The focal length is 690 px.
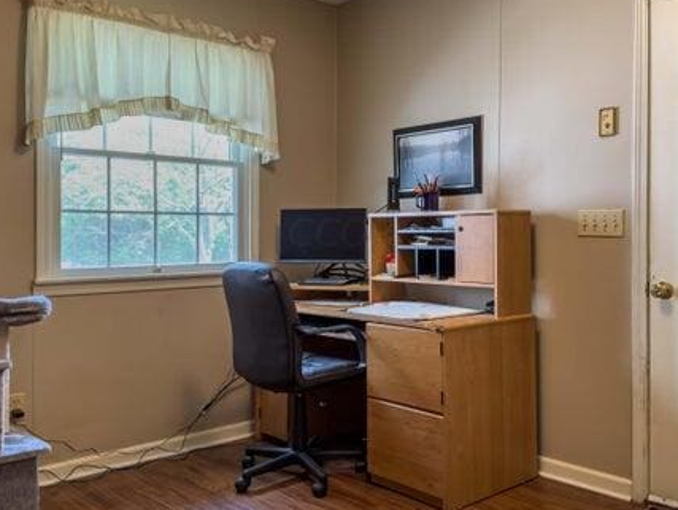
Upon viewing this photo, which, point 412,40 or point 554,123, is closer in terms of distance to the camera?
point 554,123

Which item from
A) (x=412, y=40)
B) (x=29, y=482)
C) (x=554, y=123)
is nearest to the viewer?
(x=29, y=482)

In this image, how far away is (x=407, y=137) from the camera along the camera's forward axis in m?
3.65

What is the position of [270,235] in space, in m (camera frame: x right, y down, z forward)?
(-0.37, -0.11, 3.85)

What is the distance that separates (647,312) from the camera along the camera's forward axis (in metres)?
2.70

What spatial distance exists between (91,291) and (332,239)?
3.92ft

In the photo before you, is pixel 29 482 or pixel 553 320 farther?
pixel 553 320

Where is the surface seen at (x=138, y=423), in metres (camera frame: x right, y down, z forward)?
(-0.95, 0.80, 3.39)

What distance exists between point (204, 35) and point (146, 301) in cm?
135

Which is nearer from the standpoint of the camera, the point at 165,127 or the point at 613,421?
the point at 613,421

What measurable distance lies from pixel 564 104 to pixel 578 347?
1061 mm

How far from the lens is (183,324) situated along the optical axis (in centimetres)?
352

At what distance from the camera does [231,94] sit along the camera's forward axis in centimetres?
358

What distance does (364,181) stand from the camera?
396 cm

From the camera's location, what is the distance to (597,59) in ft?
9.26

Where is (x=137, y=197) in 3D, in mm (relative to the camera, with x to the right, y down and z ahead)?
(-961, -276, 3372)

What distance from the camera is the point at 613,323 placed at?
280cm

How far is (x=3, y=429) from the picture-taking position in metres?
2.53

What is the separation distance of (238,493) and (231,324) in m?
0.80

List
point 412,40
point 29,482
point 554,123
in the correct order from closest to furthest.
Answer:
point 29,482
point 554,123
point 412,40

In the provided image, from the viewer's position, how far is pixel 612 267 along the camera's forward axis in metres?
2.79

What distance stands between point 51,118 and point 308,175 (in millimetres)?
1446

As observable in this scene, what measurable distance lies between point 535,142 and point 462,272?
68cm
